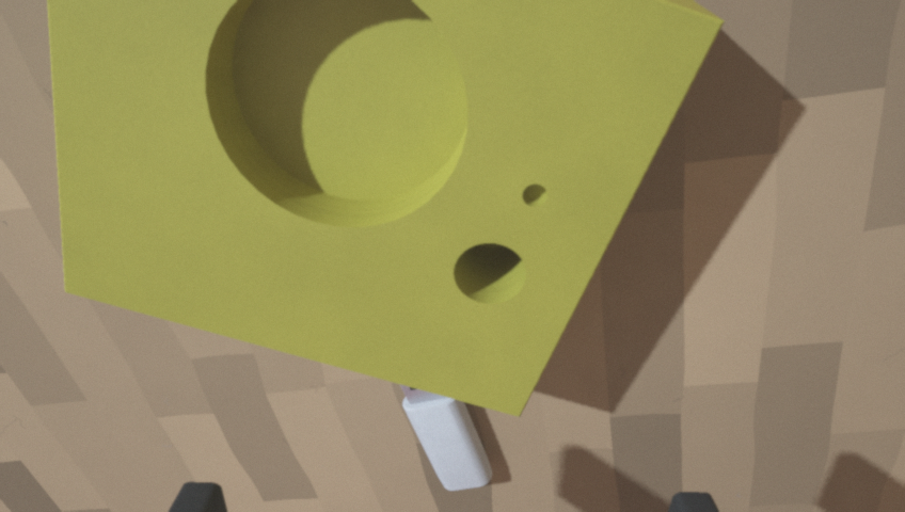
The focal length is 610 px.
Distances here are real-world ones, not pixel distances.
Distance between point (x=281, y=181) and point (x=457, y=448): 3.9 in
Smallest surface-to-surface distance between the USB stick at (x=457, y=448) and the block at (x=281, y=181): 0.4 in
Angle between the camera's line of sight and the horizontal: 58 deg
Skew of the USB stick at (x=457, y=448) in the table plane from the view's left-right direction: 72 deg
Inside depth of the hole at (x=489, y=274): 0.9 in
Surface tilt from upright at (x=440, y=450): 90 deg
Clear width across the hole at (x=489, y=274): 0.6 in
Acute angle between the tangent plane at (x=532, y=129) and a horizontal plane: 0 deg
